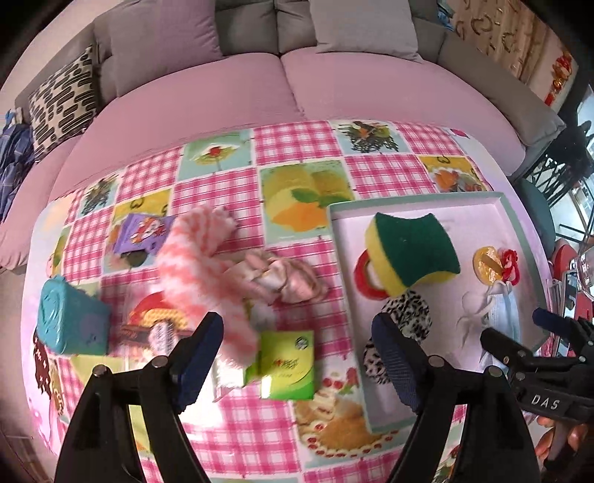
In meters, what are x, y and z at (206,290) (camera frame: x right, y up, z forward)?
(-0.053, -0.021, 0.126)

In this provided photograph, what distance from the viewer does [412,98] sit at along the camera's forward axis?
1.313ft

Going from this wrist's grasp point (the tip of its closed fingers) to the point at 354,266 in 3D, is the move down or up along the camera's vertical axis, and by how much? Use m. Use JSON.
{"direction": "up", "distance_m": 0.024}

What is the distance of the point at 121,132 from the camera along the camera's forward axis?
1.270ft

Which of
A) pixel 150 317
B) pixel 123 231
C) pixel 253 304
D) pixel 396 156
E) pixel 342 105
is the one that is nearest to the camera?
pixel 150 317

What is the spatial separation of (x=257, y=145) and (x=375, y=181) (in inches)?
7.08

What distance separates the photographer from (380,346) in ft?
0.328

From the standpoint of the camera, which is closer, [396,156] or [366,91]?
[396,156]

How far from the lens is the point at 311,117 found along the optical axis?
39.9 centimetres

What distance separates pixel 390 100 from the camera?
1.285 feet

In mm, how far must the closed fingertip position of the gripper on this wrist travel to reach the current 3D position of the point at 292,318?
94

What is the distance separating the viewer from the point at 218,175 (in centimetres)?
29.2

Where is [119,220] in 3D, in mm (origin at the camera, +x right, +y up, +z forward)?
(-271, 53, 270)

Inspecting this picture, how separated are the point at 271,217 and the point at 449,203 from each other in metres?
0.238

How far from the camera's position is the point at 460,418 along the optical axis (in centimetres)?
15.9

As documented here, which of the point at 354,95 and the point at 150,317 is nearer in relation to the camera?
the point at 150,317

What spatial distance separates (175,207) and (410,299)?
0.995 ft

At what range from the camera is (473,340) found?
190mm

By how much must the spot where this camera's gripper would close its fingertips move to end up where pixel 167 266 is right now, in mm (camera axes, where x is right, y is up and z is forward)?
(-91, 27, 12)

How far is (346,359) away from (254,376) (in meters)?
0.090

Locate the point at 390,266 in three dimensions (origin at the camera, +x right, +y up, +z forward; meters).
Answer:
(0.079, -0.009, 0.179)

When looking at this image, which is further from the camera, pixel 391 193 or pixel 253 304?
pixel 391 193

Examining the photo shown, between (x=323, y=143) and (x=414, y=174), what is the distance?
0.465 feet

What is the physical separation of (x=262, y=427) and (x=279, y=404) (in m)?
0.032

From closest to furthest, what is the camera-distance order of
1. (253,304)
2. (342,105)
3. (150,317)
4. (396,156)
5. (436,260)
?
(150,317), (436,260), (253,304), (396,156), (342,105)

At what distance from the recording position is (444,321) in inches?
8.03

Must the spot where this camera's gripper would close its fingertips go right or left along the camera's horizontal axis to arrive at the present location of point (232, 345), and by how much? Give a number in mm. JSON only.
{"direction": "left", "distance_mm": 38}
